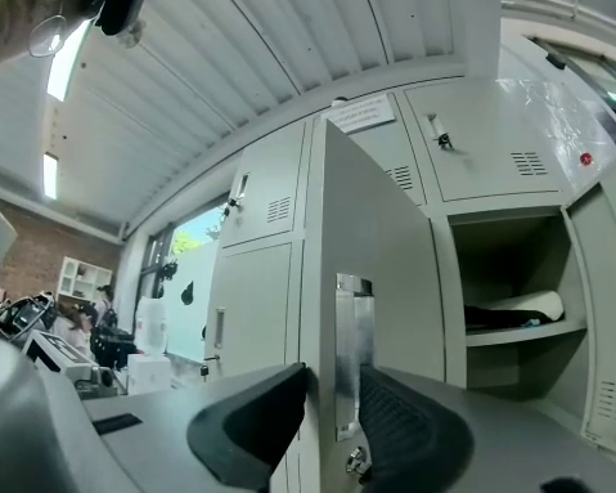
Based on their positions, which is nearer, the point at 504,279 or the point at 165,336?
the point at 504,279

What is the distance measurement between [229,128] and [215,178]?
530mm

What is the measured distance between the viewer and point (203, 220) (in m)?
2.34

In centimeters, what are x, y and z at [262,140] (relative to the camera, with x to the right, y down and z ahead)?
(-16.8, -38.1, 67.0)

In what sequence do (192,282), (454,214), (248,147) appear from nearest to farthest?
1. (454,214)
2. (248,147)
3. (192,282)

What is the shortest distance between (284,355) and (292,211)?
308 millimetres

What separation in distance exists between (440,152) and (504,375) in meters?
0.70

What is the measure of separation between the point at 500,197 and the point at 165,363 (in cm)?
206.4

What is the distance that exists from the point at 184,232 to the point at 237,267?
8.533 feet

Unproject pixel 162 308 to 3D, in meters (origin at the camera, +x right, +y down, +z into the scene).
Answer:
(-1.233, 0.482, 1.419)

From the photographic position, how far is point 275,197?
50.4 cm

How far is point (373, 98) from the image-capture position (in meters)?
0.47

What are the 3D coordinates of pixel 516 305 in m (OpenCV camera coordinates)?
(0.457, 0.121, 0.272)

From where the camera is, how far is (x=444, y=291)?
0.24m

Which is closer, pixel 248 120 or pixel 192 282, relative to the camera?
pixel 248 120

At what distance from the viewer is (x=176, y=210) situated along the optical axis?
2.57 m

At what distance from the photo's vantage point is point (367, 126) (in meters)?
0.43

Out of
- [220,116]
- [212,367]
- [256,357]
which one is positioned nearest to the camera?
[256,357]

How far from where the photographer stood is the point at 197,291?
1870 millimetres

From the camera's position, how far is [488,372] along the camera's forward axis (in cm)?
38.1

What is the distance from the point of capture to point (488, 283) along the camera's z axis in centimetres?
45.8

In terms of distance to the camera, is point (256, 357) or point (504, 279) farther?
point (504, 279)

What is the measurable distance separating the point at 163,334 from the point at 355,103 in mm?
1956
